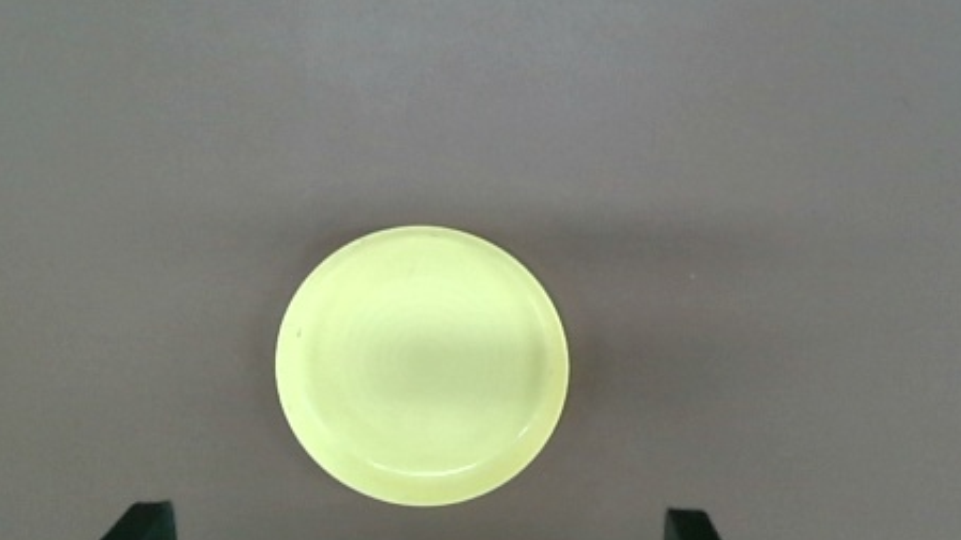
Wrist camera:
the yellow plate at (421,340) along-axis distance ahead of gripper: 36.6 centimeters
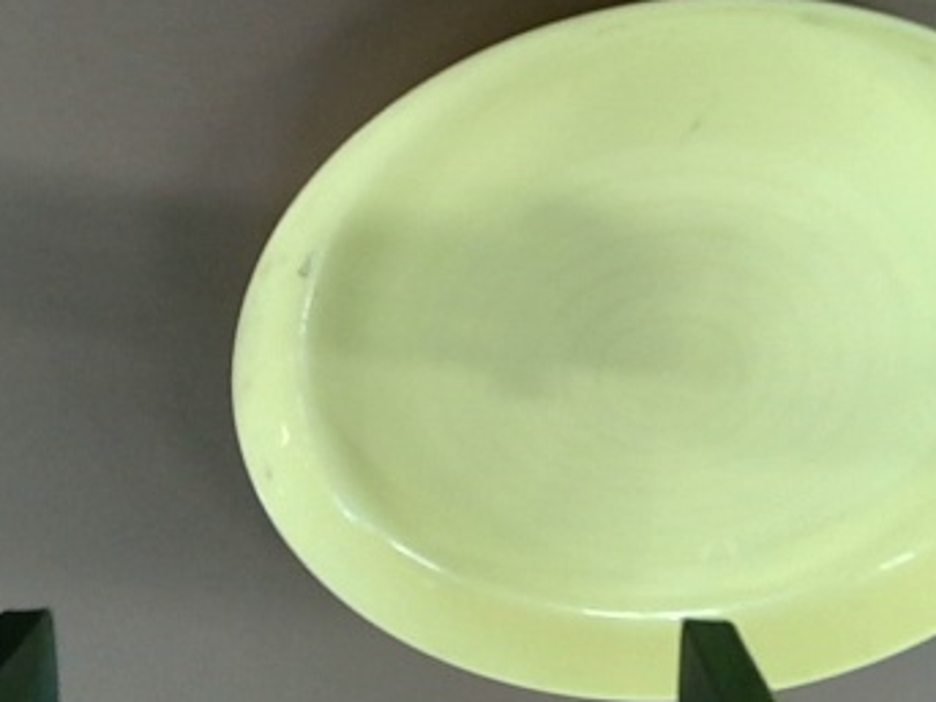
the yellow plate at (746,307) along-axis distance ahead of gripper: 6.2 centimeters
